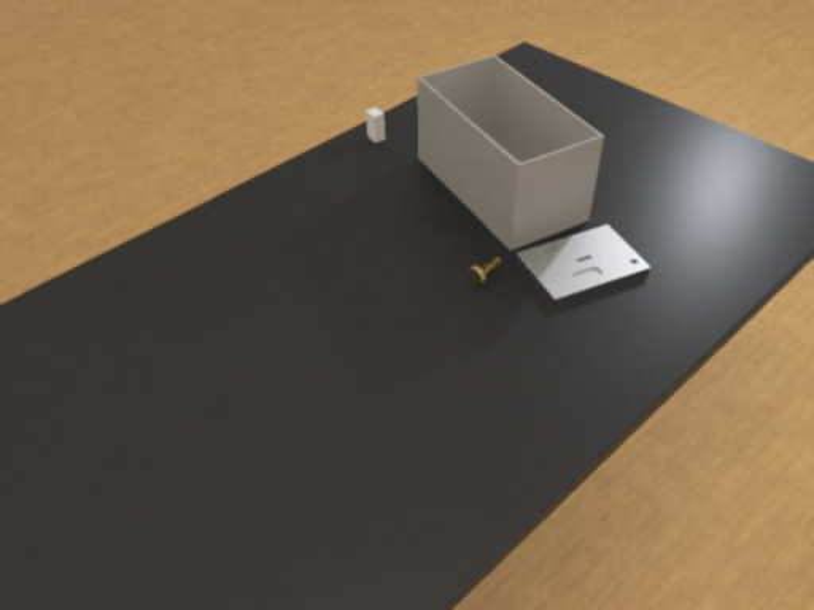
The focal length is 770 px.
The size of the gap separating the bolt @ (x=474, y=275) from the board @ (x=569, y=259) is 1.3 inches.
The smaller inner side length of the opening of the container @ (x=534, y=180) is 5.7 inches.
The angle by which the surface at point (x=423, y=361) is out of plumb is 90 deg.
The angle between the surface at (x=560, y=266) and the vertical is 90 deg.
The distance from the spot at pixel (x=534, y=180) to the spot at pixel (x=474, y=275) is 6.5 inches.
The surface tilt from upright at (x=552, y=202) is 0 deg.
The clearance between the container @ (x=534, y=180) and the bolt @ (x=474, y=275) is 1.8 inches.
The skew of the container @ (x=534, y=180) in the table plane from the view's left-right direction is 62 deg.
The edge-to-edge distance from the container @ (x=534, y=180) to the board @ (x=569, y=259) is 0.9 inches.
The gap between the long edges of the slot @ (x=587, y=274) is 0.9 inches.
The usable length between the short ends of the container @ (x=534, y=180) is 11.4 inches.
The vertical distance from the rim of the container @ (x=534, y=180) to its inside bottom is 6.1 inches.
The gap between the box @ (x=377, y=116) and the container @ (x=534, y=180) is 3.4 inches.
